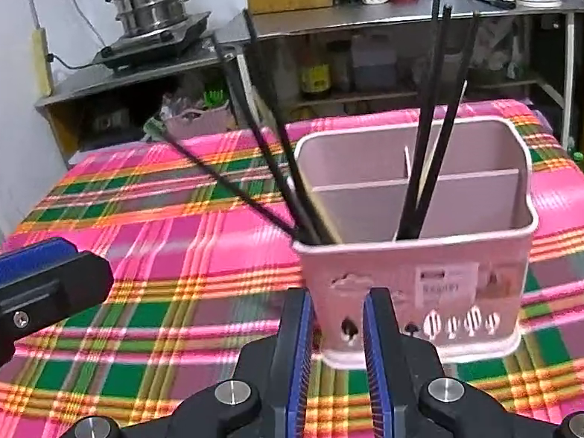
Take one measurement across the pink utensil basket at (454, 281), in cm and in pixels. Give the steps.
Physical span: about 13.9 cm
Opposite edges: (295, 250), (532, 234)
Apparent span = sqrt((532 - 295)^2 + (250 - 234)^2) = 238 px
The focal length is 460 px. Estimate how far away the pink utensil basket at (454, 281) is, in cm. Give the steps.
Distance from the camera = focal length * physical span / apparent span = 460 * 13.9 / 238 = 26.9 cm
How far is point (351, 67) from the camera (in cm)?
163.2
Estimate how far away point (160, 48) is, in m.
1.294
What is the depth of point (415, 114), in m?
0.696
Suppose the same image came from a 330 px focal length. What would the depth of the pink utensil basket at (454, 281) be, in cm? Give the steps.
Distance from the camera = focal length * physical span / apparent span = 330 * 13.9 / 238 = 19.3 cm
